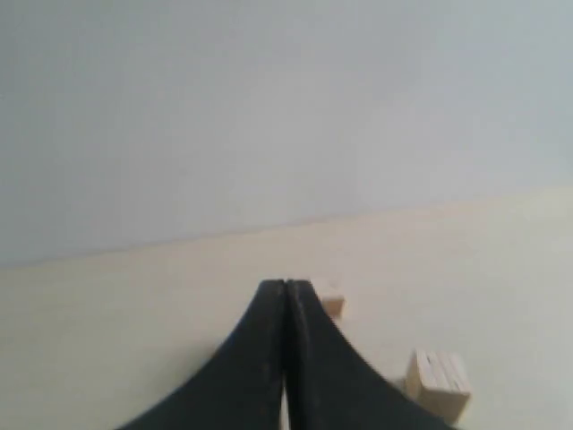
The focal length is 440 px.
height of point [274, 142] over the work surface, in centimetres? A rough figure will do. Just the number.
15

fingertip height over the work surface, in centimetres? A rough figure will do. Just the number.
33

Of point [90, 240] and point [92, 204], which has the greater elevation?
point [92, 204]

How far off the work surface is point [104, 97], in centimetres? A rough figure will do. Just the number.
23

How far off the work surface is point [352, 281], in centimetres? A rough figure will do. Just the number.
0

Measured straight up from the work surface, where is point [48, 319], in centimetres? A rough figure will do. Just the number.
0

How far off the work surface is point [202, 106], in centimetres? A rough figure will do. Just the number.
21

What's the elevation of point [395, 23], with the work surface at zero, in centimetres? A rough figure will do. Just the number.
32

